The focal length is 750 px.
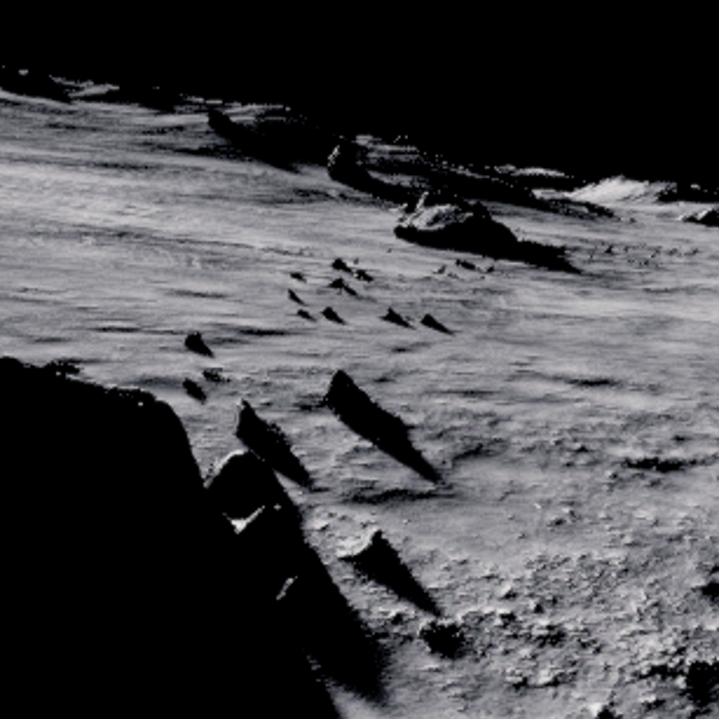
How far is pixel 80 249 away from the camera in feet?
62.4

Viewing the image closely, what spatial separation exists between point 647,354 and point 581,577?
33.0ft

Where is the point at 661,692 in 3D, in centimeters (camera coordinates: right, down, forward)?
(184, 202, 434)

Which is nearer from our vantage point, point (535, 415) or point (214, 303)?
point (535, 415)

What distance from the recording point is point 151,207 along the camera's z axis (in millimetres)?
33229

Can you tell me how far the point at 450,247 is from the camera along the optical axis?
3583cm

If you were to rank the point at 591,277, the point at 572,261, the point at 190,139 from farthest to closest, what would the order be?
the point at 190,139 > the point at 572,261 > the point at 591,277

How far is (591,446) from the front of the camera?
28.9 feet

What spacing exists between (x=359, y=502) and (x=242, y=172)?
61463mm

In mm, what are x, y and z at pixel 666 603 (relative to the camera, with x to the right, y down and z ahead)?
(2322, 1841, 5393)

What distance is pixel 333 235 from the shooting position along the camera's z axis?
33935mm

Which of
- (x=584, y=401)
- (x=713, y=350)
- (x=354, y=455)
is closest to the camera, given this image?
(x=354, y=455)

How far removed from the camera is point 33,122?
80.9 meters

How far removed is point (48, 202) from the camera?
28.7 m

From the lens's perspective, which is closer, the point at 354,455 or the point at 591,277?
the point at 354,455

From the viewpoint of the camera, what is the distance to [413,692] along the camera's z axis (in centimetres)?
419

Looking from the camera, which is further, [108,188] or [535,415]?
[108,188]

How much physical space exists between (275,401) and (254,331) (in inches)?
147

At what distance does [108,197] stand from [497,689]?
3357cm

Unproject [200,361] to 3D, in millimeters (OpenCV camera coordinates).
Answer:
(-2119, 38, 10585)

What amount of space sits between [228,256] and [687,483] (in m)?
15.8

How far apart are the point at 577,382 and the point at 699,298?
17.7 m

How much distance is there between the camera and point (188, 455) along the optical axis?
5.46m
